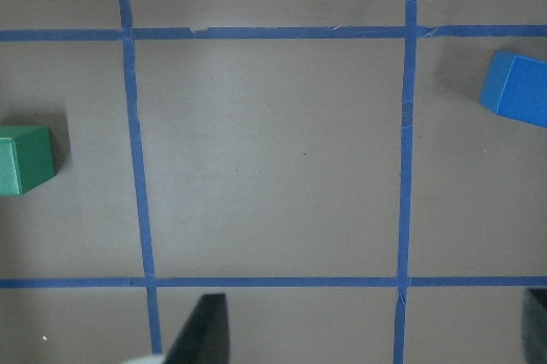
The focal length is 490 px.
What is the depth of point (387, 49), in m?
0.42
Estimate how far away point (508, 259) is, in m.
0.47
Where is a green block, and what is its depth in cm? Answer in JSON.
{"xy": [26, 159], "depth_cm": 40.8}
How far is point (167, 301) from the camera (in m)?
0.48
